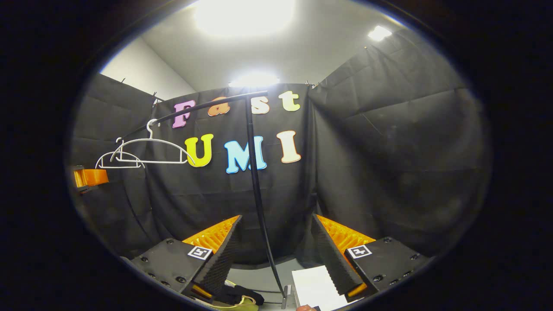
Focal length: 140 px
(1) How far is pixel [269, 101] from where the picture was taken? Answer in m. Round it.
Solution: 1.27 m
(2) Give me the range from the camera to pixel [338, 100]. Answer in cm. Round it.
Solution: 85 cm
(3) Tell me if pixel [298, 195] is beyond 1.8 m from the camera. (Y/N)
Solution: N
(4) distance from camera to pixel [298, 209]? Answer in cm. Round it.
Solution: 110 cm
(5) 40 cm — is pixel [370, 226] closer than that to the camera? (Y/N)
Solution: N
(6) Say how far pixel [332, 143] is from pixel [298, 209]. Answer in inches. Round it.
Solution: 26 in
